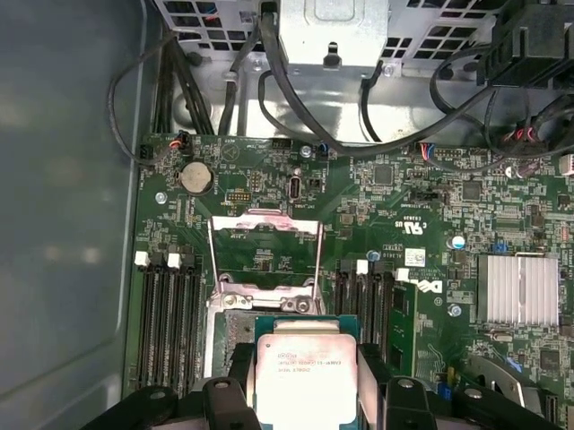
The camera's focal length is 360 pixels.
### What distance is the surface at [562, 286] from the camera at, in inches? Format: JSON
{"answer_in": 8.9}

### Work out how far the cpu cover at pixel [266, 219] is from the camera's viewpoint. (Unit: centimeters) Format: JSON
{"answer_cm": 23.3}

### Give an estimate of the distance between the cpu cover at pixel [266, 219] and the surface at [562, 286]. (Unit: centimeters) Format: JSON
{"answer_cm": 19.5}

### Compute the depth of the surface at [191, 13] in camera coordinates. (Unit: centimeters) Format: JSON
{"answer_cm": 21.0}

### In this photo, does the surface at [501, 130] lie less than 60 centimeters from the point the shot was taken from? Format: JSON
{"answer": true}

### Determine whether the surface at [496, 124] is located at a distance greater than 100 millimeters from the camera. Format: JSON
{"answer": true}

